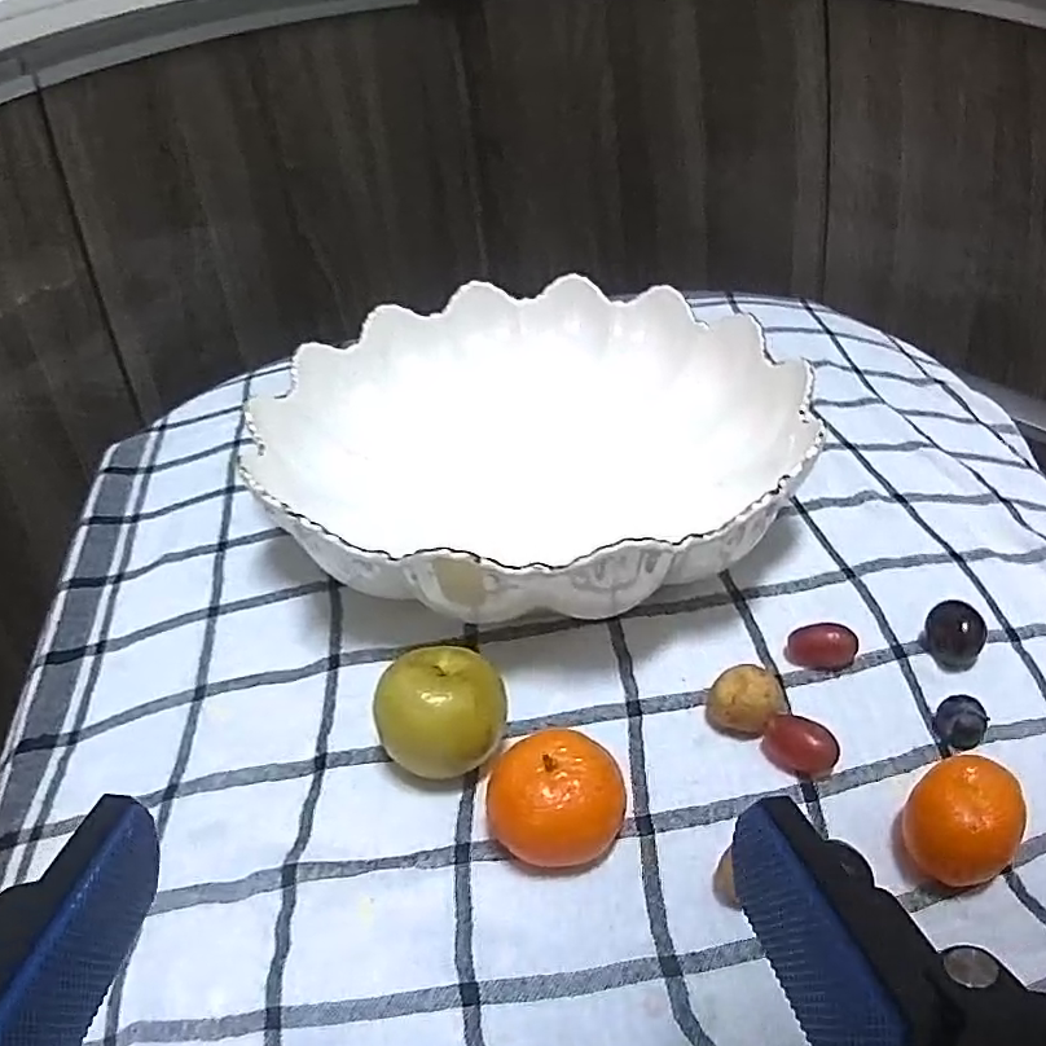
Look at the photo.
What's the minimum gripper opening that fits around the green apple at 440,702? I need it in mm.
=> The green apple at 440,702: about 46 mm.
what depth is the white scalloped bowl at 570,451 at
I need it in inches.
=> Close to 17.3 in.
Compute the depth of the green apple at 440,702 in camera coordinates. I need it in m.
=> The depth is 0.268 m.
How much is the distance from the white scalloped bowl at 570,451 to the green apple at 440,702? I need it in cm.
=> roughly 22.0 cm
